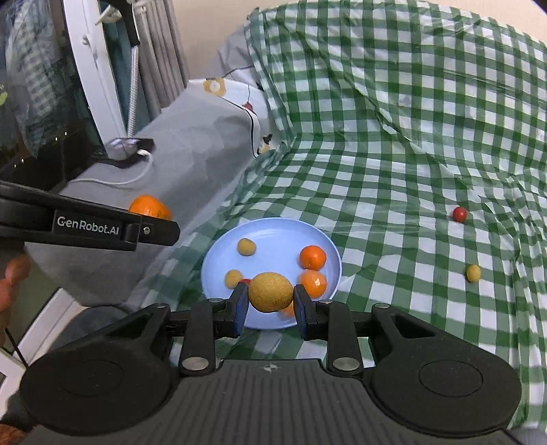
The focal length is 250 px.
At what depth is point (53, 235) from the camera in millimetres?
74

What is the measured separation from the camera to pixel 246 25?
1.814 ft

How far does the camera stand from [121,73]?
707 mm

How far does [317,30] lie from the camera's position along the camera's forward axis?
50.5 cm

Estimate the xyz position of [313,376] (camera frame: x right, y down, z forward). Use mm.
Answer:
(10, 35, 53)

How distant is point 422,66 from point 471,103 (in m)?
0.154

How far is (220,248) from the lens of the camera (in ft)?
1.288

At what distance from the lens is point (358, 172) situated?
537mm

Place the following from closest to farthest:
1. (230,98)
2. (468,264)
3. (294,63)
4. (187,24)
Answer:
(468,264), (294,63), (230,98), (187,24)

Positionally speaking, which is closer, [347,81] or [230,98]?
[347,81]

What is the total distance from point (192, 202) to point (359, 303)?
1.111 feet

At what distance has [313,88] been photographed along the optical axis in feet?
1.913

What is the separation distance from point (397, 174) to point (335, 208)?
195 mm

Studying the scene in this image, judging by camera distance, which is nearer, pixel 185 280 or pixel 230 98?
pixel 185 280

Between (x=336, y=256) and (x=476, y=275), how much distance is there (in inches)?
9.12

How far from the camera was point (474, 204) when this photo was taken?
403 millimetres

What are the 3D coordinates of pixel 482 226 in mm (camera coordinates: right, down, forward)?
(403, -5, 366)

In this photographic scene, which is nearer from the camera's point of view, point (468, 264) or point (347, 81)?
point (468, 264)

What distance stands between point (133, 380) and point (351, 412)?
49mm

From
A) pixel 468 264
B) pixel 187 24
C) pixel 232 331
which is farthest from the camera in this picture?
pixel 187 24

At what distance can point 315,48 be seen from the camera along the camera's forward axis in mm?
518

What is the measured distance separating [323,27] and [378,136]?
1.059ft

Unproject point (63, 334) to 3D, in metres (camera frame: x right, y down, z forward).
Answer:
(-0.267, 0.134, 0.226)
